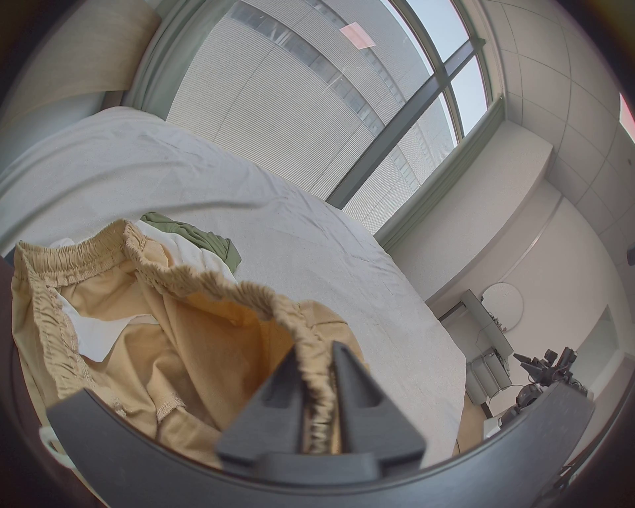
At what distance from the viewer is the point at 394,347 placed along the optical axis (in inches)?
16.19

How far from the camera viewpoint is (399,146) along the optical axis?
1249 mm

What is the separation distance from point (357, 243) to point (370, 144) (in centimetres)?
95.7

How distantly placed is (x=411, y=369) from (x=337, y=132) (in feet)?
4.667

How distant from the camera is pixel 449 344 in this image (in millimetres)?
760

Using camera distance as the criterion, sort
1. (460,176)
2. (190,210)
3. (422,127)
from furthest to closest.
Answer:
(460,176) > (422,127) > (190,210)

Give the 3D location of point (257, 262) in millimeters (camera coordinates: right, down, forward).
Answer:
(-119, 16, 328)

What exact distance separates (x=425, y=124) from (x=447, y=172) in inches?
23.53

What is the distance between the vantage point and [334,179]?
1.391 m

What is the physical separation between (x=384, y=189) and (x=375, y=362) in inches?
62.17

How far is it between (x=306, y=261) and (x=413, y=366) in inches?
17.14

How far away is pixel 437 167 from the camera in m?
1.493

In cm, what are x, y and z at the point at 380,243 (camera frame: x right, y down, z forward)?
(71.4, -12.7, 185.2)

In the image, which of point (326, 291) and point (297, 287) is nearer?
point (297, 287)

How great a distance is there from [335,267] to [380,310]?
20.0 centimetres

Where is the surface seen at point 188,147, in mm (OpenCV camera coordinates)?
(-491, -407, 487)

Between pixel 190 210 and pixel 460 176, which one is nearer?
pixel 190 210

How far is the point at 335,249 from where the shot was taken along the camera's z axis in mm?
650

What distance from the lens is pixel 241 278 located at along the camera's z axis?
0.901 feet

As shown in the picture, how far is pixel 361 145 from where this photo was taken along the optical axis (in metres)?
1.247

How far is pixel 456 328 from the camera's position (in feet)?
6.242

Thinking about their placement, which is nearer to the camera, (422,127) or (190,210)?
(190,210)

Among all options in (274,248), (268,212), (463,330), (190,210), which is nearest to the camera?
(190,210)
